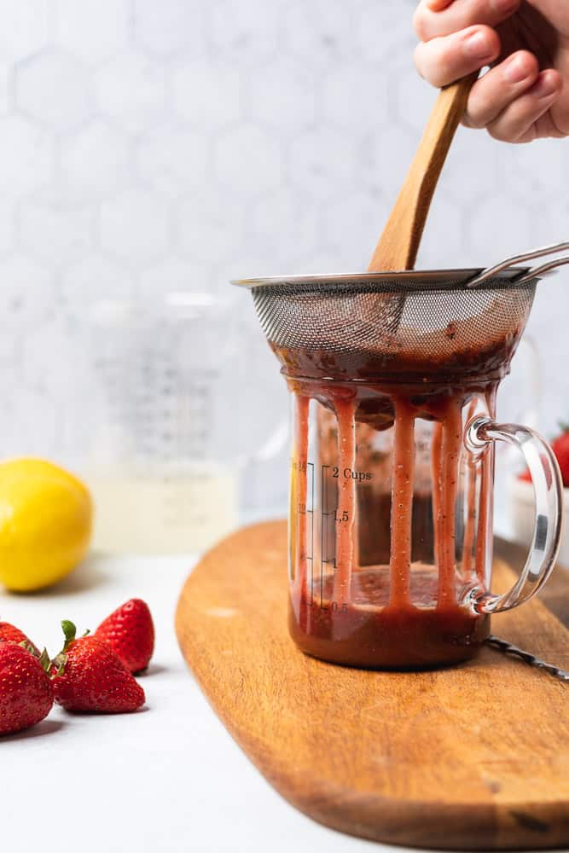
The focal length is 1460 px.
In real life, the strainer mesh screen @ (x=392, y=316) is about 123mm long.
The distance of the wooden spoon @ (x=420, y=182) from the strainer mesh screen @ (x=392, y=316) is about 79mm.
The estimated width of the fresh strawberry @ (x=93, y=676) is 34mm.
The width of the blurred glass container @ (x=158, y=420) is 122mm.
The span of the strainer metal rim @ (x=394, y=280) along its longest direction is 137mm.
